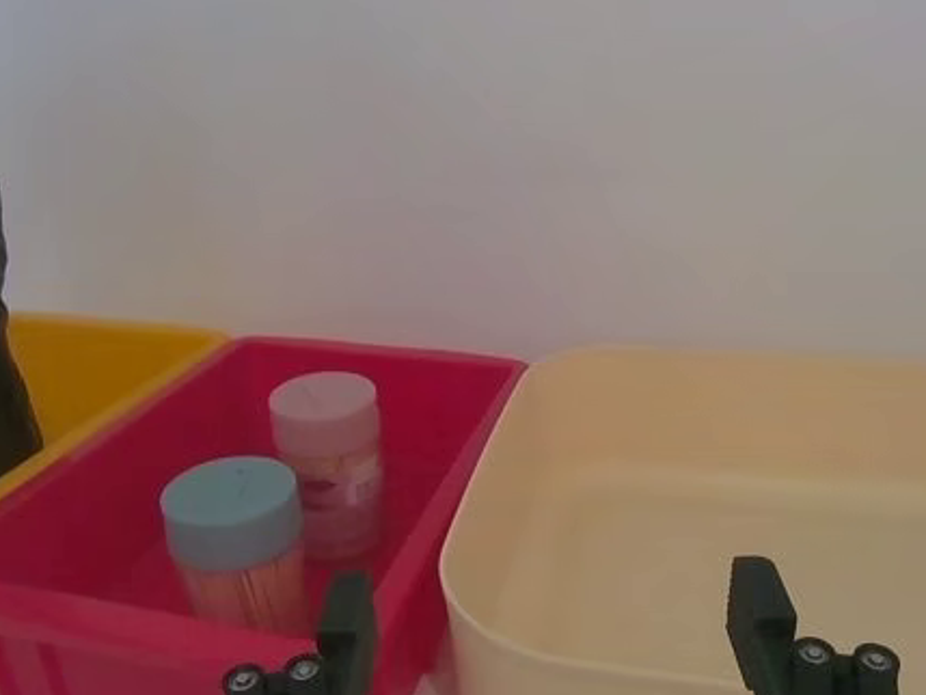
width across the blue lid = 47 millimetres
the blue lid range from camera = 303 millimetres
